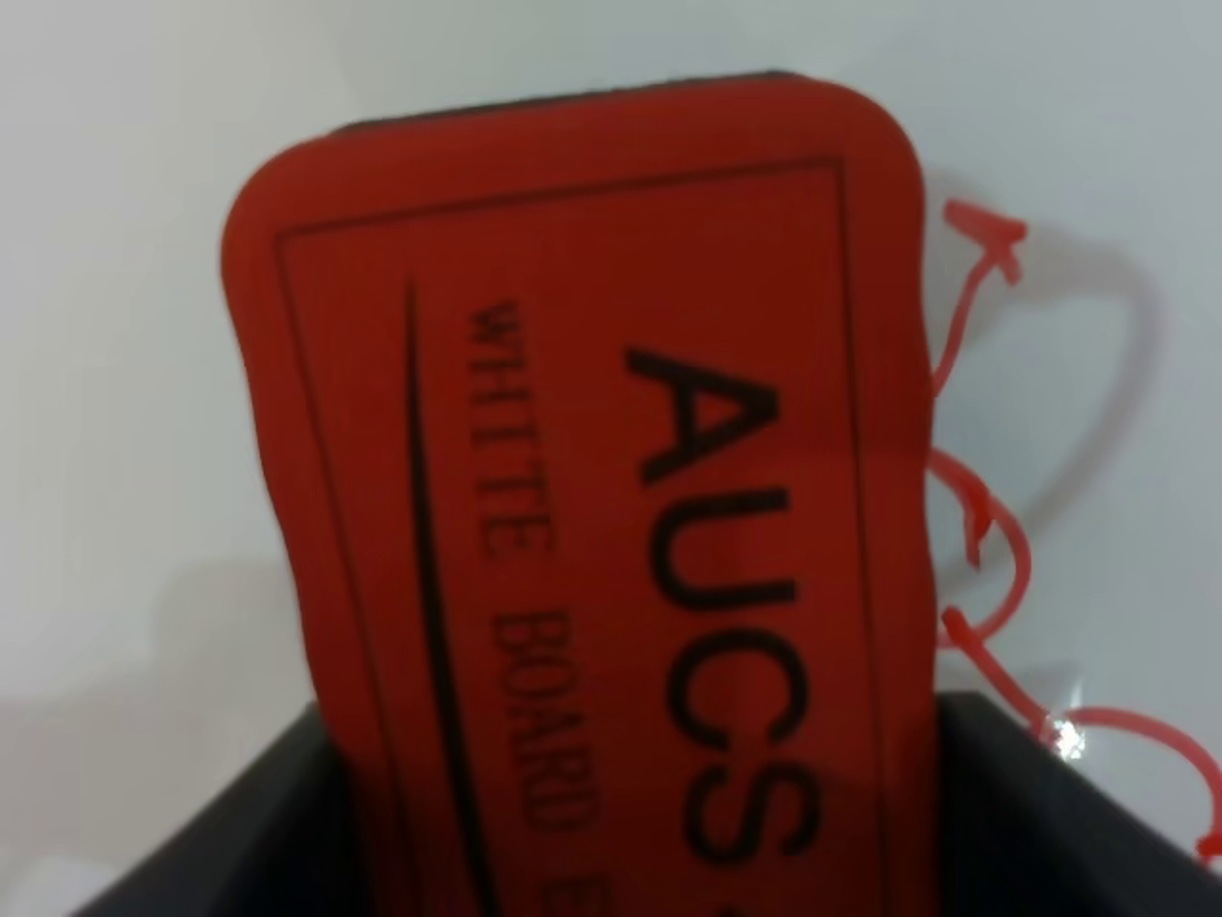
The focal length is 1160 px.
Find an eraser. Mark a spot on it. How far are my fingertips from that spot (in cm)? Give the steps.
Where the fingertips would meet: pixel (639, 750), depth ~ 12.0 cm
Eraser: pixel (592, 516), depth ~ 9.9 cm
Ahead = object depth - fingertip depth = 9.9 - 12.0 = -2.1 cm
Right of the fingertips ~ -0.4 cm
Down from the fingertips ~ -2.5 cm
Total distance = sqrt(ahead**2 + right**2 + down**2) = sqrt((-2.1)**2 + (-0.4)**2 + (-2.5)**2) = 3.3 cm
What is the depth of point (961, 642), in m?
0.20
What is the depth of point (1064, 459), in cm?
18.6
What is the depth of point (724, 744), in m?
0.10
